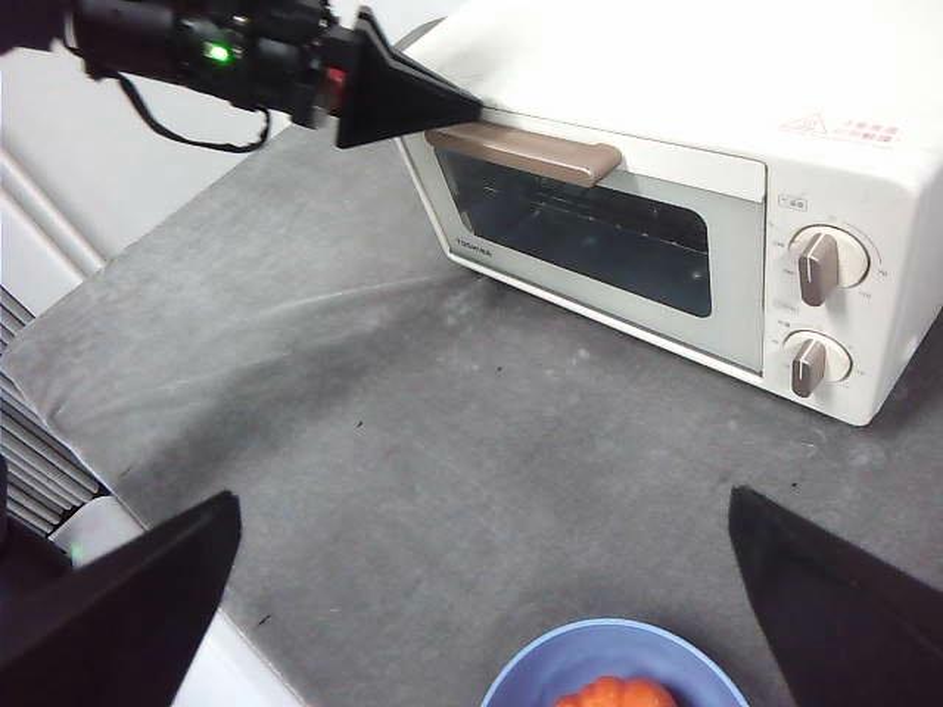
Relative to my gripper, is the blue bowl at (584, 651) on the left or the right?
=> right
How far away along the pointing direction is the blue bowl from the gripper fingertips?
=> 15.9 cm
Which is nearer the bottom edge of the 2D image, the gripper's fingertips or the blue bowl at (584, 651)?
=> the blue bowl at (584, 651)
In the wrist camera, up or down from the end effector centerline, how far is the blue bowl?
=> down 19.5 cm
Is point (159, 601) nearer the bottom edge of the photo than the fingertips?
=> yes
